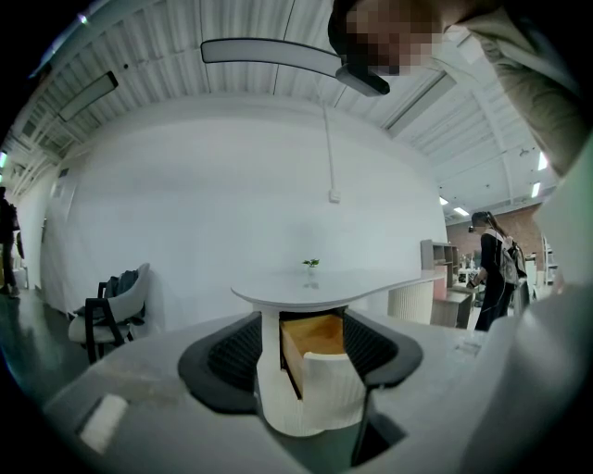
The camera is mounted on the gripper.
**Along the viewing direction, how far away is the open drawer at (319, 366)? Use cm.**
18cm or so.

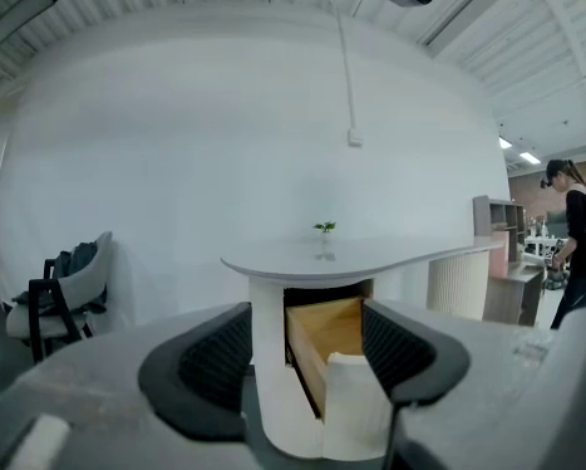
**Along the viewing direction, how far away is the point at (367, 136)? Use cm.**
98cm or so.

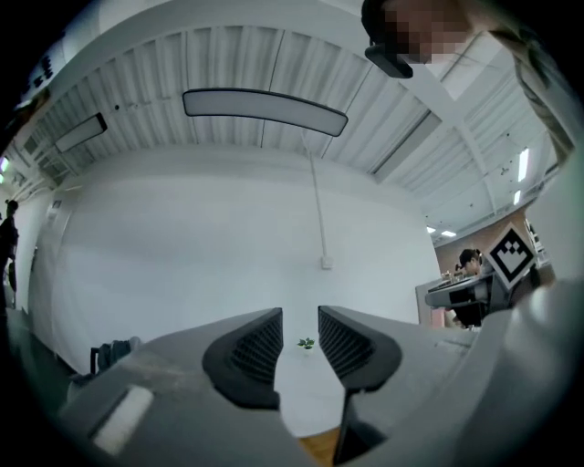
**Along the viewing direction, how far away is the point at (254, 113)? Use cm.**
73cm or so.

